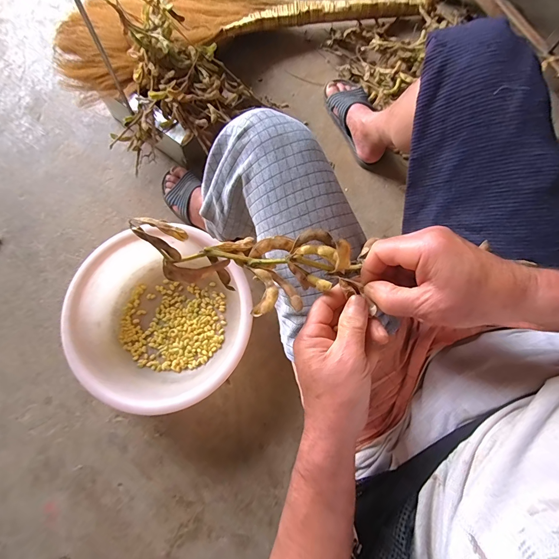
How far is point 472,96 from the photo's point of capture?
36.0 centimetres

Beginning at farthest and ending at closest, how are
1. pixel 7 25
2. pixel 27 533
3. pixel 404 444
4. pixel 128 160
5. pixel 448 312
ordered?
pixel 7 25 > pixel 128 160 > pixel 27 533 > pixel 404 444 > pixel 448 312

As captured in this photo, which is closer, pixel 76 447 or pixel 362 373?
pixel 362 373

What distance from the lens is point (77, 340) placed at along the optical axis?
0.636 metres

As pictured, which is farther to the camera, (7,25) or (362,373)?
(7,25)

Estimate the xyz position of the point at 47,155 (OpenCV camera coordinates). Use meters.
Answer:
(-0.597, -0.319, 0.845)

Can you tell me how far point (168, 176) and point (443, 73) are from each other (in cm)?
62.8

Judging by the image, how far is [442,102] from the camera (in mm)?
377

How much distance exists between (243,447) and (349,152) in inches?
29.12

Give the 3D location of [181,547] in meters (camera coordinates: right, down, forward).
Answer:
(-0.192, 0.528, 0.649)

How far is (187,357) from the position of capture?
2.388 feet

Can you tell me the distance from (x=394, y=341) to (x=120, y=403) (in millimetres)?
511

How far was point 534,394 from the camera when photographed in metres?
0.280

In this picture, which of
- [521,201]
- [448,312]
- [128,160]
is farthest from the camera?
[128,160]

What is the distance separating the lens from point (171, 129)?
2.418 ft

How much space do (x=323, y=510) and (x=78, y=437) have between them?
25.95 inches

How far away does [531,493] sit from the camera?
0.750ft

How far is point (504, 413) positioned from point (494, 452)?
0.041 metres

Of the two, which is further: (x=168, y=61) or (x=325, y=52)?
(x=325, y=52)

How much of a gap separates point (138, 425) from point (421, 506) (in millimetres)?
615

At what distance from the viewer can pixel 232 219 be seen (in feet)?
1.351

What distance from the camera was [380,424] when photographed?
34.0 centimetres

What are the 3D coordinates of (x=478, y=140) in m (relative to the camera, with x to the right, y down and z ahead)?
(0.224, -0.156, 0.366)
